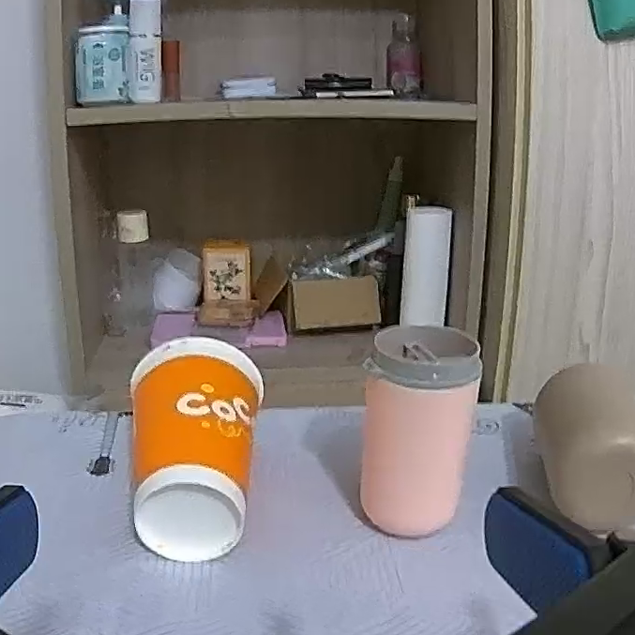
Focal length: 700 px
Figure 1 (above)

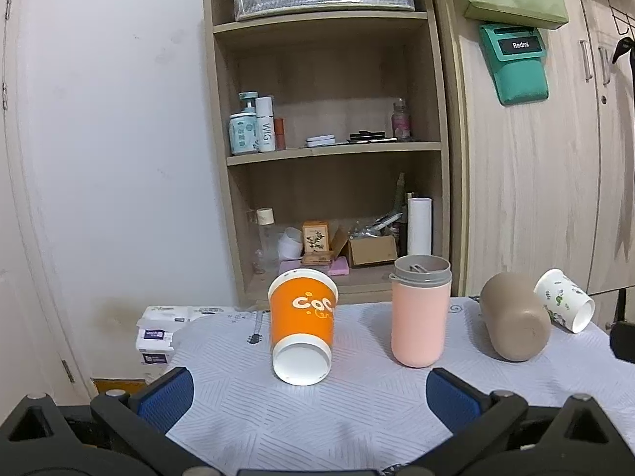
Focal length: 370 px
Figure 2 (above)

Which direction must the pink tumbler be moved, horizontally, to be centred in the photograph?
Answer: left
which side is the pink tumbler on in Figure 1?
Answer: right
